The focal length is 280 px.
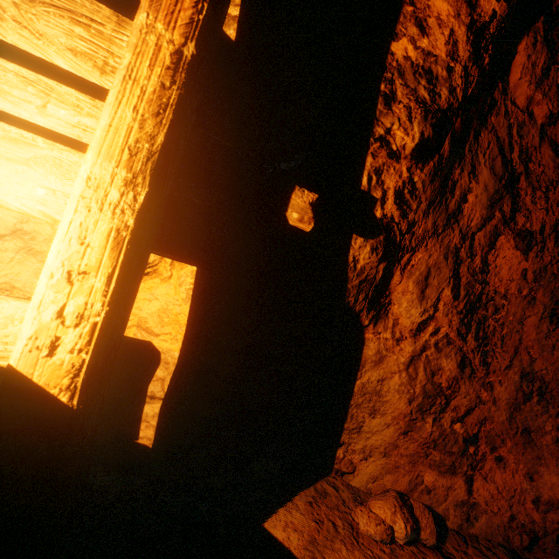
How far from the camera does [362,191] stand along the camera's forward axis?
157 cm

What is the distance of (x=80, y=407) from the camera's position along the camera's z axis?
79cm

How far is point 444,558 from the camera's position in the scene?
1.78 metres

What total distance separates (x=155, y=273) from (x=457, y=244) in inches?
80.6

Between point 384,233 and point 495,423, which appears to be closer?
point 384,233

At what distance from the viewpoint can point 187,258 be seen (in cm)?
108

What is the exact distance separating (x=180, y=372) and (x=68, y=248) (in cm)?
114

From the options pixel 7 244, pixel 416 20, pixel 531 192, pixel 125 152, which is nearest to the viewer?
pixel 125 152

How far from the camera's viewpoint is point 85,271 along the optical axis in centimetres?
74

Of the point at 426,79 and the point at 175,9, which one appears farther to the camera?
the point at 426,79

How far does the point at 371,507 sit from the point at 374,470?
0.32 meters

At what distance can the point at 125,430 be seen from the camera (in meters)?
1.66

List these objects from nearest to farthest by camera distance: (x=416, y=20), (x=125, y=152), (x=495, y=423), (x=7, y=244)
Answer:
1. (x=125, y=152)
2. (x=7, y=244)
3. (x=416, y=20)
4. (x=495, y=423)

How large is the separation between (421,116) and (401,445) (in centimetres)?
224

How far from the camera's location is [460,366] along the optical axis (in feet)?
7.15

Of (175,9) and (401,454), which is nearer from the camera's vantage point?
(175,9)

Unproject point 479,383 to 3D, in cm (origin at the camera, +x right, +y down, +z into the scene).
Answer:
(158, 83, 221)

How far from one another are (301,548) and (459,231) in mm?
2204

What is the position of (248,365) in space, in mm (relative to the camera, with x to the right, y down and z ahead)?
(-188, 520, 1690)

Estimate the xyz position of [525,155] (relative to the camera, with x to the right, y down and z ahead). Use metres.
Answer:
(1.78, -0.90, 2.03)

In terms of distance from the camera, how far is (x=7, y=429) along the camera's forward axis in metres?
0.70

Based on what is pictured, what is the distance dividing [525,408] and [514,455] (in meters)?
0.38

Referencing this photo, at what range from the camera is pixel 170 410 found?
1658 mm
